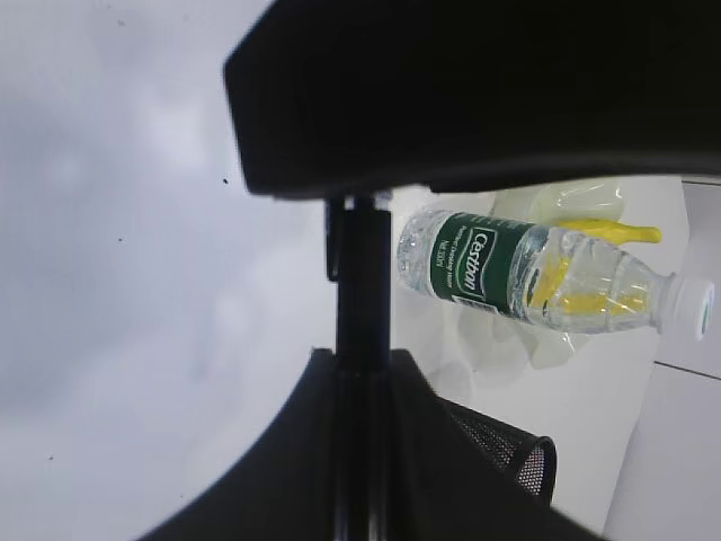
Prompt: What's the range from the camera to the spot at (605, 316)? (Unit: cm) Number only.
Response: 30.9

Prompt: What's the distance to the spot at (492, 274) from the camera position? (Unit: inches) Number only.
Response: 13.1

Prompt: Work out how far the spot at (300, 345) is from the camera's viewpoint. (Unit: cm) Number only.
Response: 32.1

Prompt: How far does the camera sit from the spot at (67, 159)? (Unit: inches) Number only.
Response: 8.3

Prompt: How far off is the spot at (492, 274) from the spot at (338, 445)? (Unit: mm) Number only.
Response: 252

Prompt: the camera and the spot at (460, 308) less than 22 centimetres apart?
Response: No.

